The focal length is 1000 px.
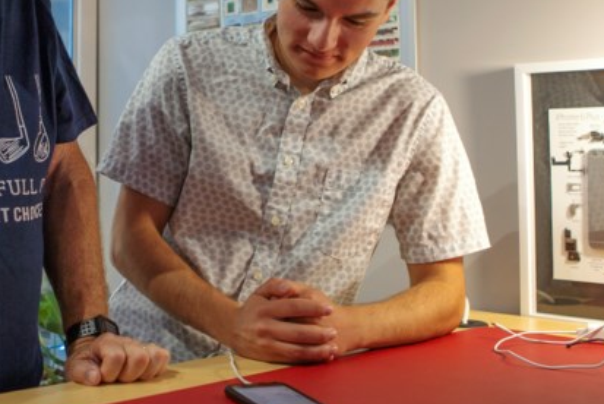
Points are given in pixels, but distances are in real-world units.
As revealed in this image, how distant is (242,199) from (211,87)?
204 millimetres

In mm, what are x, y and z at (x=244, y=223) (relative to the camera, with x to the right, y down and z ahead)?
(-97, 35, 1693)

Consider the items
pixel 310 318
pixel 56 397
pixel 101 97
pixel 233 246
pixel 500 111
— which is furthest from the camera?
pixel 101 97

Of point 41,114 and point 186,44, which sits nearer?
point 41,114

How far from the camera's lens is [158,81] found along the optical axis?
1.70m

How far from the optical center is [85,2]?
2968 millimetres

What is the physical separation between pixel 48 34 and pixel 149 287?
44 centimetres

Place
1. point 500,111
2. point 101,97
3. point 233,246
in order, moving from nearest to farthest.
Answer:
point 233,246 < point 500,111 < point 101,97

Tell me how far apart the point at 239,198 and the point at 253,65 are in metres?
0.24

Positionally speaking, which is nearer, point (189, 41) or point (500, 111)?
point (189, 41)

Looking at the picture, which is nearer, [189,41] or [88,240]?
[88,240]

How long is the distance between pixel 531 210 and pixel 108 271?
4.13 ft

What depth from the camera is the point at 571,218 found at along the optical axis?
6.48ft

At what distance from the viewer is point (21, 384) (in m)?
1.31

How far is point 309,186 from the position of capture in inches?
66.5

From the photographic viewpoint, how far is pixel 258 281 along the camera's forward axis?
1677mm

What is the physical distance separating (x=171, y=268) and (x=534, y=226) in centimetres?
78

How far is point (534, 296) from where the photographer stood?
2.03 metres

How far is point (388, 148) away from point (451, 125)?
121 millimetres

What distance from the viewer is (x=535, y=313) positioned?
2.02 m

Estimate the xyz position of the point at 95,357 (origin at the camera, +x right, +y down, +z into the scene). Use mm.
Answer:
(-259, 196, 1254)

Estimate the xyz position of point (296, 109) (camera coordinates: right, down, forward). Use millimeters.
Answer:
(-10, -157, 1694)

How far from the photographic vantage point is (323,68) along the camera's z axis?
1.63m
